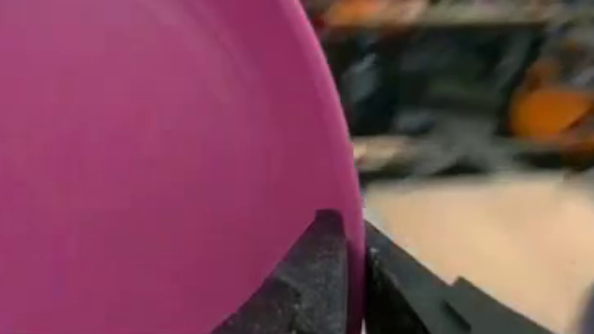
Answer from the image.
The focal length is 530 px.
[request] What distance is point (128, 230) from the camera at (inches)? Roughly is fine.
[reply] About 6 inches
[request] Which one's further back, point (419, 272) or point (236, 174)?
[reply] Point (236, 174)
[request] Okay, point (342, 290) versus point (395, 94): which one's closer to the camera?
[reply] Point (342, 290)
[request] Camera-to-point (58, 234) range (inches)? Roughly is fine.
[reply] About 6 inches
